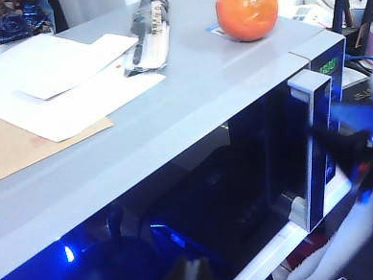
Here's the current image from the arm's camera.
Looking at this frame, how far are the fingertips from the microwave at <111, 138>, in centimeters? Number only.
31.9
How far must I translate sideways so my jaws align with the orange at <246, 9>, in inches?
right 0.8
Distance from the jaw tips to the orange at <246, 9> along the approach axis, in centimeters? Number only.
41.4
